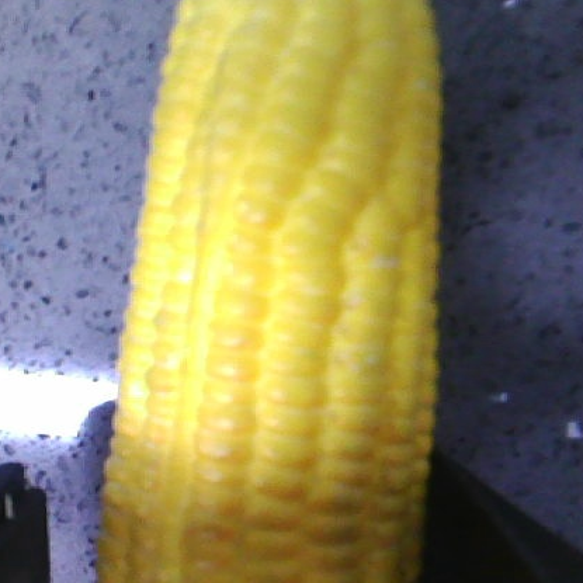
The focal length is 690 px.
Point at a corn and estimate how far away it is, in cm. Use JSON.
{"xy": [259, 545], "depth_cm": 9.1}
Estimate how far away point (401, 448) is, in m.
0.095
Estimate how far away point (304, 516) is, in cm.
9.1
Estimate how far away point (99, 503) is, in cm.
14.4
